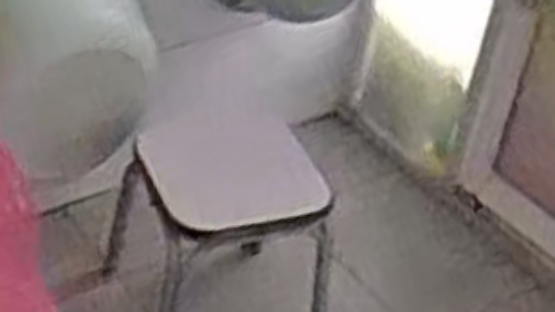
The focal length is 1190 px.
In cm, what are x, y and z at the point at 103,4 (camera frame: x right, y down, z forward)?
(-21.8, -19.0, 148.1)

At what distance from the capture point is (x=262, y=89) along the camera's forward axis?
176.3 centimetres

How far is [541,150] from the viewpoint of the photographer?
1.728 meters

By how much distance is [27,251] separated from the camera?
53.08 inches

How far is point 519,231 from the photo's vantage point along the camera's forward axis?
5.858 feet

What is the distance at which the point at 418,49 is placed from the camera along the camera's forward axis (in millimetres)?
1787

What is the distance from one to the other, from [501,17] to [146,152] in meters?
0.521

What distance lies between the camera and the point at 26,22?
1.396 metres

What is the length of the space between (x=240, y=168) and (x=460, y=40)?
368 mm

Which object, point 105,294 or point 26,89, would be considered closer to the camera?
point 26,89

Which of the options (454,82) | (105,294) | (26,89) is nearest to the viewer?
(26,89)

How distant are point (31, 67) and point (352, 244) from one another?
60.9cm

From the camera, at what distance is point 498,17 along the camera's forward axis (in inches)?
66.07

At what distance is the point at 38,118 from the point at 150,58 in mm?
191

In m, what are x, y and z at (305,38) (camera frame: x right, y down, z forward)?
(0.041, -0.173, 1.773)

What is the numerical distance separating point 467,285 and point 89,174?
568 millimetres

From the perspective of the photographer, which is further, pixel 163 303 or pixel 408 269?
pixel 408 269

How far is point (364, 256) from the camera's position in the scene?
1.795 m

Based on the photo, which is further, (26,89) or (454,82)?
(454,82)

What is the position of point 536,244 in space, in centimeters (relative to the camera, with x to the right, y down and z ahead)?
(36.7, 12.5, 177.0)

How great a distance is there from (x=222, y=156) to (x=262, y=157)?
0.080 metres

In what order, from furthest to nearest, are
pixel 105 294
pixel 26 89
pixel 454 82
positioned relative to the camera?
pixel 454 82 > pixel 105 294 > pixel 26 89

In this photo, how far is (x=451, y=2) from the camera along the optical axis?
170.8cm
